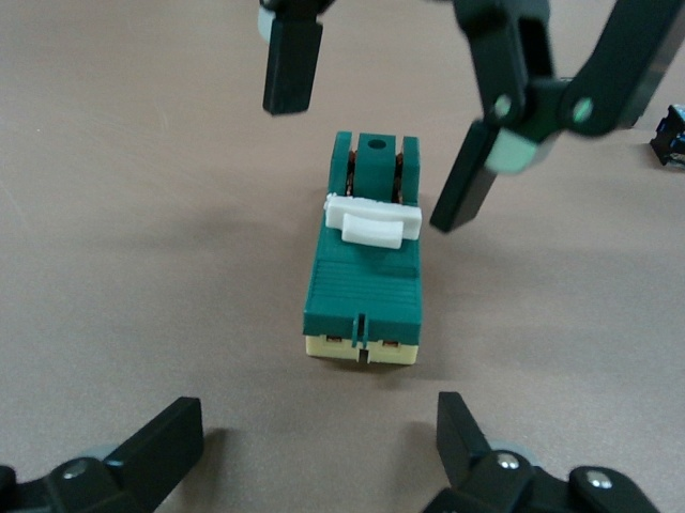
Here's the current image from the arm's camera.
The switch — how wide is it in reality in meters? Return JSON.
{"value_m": 0.042}
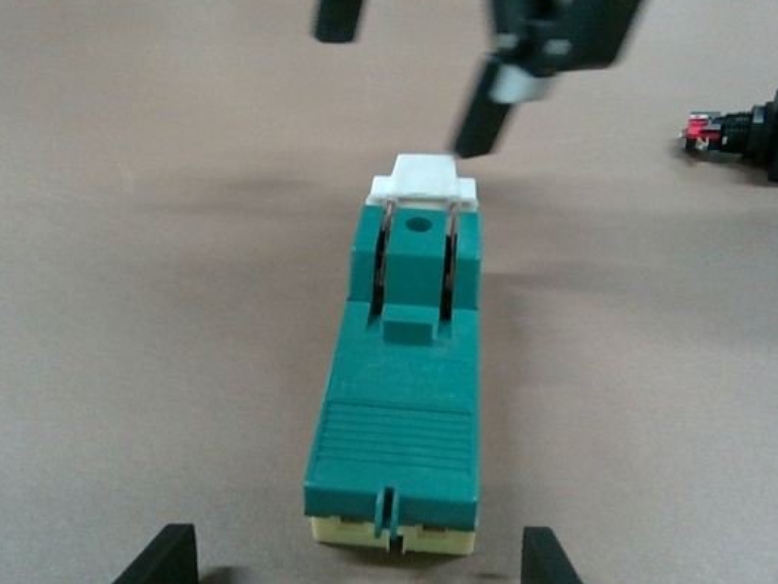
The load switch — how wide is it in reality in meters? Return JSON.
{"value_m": 0.042}
